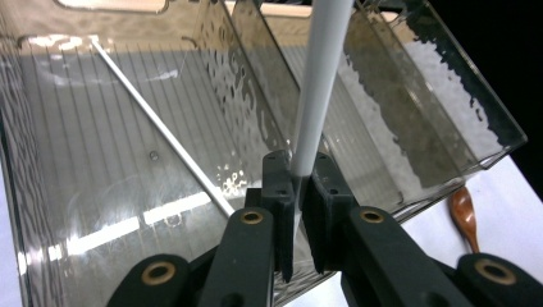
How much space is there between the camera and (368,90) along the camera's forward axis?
0.350 m

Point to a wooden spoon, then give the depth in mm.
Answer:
[464,214], 353 mm

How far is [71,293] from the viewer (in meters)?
0.171

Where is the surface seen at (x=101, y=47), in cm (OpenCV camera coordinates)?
(-15.2, -9.5, 24.9)

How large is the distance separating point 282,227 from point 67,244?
175mm

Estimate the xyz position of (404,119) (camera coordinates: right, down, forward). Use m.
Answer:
(0.153, -0.038, 0.316)

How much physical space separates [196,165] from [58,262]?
11.4 cm

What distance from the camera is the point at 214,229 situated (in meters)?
0.225

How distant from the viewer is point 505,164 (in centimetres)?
48.0

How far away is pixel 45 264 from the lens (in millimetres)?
147

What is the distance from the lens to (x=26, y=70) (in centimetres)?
21.5

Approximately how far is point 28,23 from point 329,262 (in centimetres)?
28.6

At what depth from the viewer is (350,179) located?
31.1cm

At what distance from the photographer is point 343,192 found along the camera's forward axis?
3.11 inches

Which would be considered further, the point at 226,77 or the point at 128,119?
the point at 226,77

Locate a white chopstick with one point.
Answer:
(320, 77)

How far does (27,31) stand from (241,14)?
181mm

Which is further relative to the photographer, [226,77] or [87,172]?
[226,77]

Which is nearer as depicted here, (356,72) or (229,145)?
(229,145)
